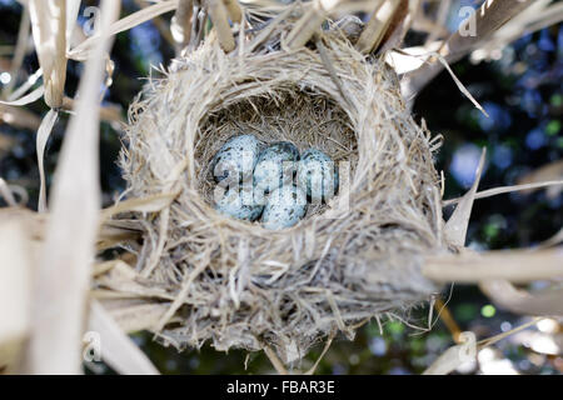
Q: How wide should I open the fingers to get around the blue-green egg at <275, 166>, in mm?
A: 14 millimetres
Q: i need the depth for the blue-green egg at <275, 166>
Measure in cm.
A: 25 centimetres
